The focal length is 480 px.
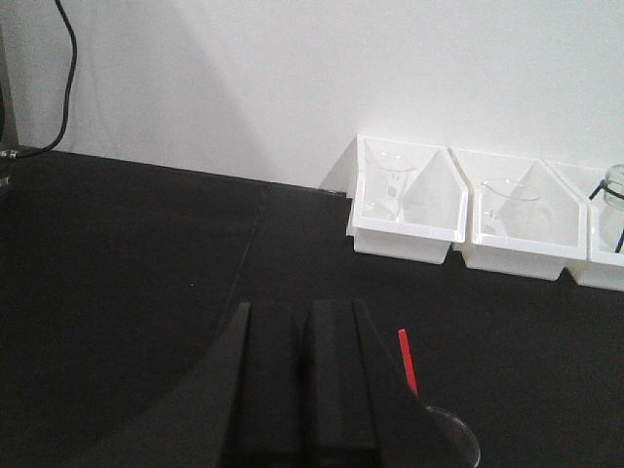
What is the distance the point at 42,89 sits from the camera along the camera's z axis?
82.4cm

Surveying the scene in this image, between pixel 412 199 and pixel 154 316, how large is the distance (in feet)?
1.51

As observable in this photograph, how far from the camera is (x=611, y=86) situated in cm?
75.4

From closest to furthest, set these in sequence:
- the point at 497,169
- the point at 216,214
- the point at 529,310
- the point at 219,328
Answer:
1. the point at 219,328
2. the point at 529,310
3. the point at 216,214
4. the point at 497,169

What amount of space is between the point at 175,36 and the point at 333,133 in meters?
0.30

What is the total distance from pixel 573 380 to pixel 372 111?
18.96 inches

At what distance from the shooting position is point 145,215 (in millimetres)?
709

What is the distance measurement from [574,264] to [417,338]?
1.002ft

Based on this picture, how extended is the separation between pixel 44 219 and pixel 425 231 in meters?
0.52

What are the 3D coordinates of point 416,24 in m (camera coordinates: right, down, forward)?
(0.177, -0.285, 0.737)

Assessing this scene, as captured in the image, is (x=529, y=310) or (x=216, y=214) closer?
(x=529, y=310)

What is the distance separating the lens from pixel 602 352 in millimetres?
557

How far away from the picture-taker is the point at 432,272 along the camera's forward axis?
0.66 m

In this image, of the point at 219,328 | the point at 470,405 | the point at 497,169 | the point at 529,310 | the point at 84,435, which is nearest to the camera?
the point at 84,435

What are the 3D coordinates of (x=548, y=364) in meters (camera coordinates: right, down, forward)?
(0.270, 0.166, 0.529)

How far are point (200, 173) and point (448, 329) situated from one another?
1.664 feet

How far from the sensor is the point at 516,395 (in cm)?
48.4

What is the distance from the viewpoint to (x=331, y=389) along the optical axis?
3.22 inches

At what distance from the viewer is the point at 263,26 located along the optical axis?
2.479 ft

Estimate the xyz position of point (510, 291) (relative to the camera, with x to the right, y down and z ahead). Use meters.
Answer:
(0.280, 0.106, 0.648)

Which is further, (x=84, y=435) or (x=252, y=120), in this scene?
(x=252, y=120)

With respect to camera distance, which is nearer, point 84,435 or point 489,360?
point 84,435

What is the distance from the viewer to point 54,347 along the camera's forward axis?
18.44 inches
